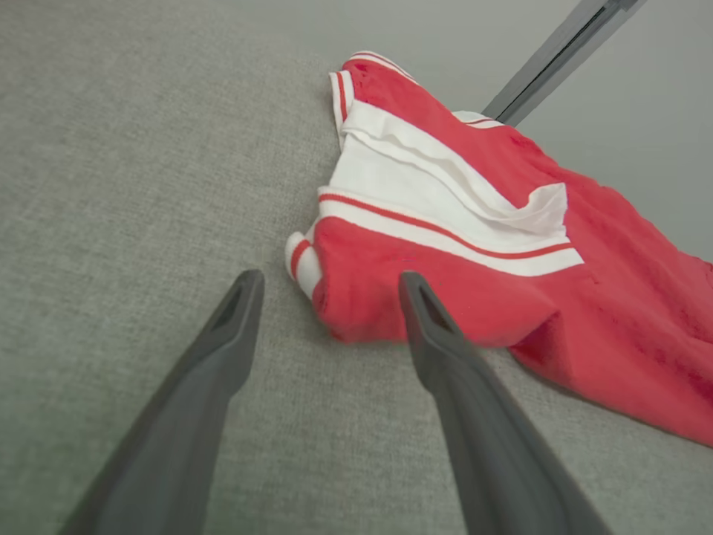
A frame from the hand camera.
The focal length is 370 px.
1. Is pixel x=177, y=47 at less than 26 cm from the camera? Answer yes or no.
yes
